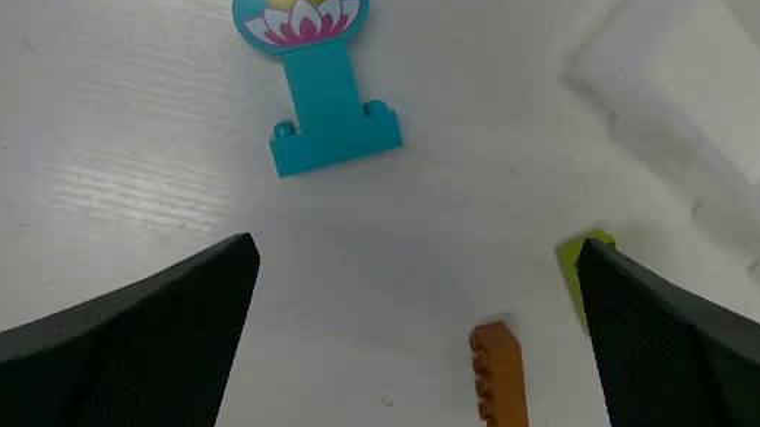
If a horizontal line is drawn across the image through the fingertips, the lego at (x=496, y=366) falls below it.
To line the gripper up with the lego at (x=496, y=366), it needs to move 1.5 inches to the right.
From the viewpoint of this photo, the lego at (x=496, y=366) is 12.9 inches away.
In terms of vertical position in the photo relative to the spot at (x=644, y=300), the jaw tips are further up.
